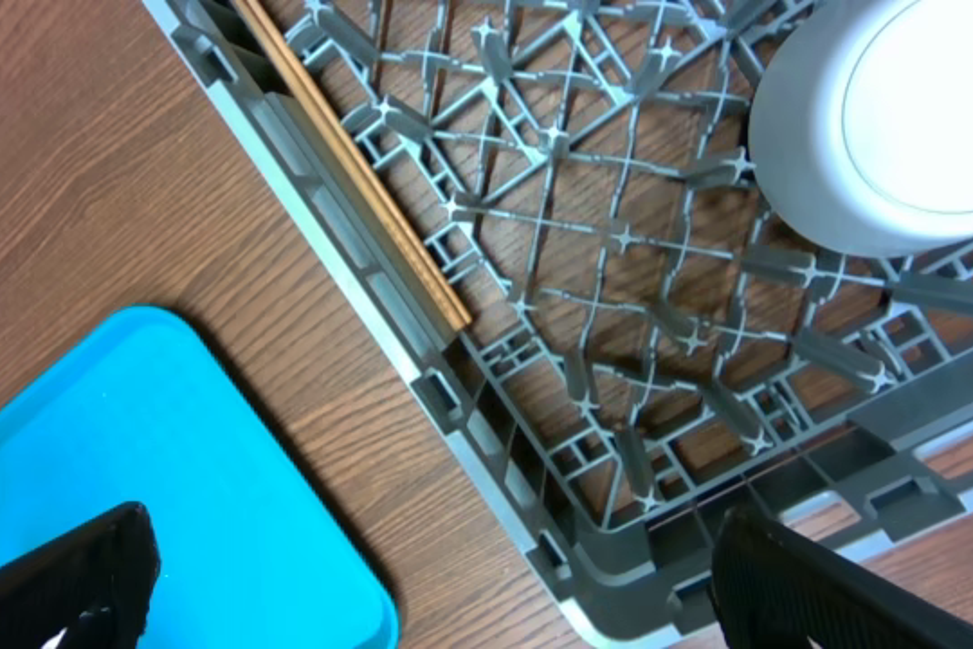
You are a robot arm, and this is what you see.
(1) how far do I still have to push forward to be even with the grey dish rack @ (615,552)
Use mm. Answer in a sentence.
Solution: That'd be 170 mm.
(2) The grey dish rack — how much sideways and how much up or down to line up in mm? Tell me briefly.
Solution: About 100 mm to the right and 179 mm down.
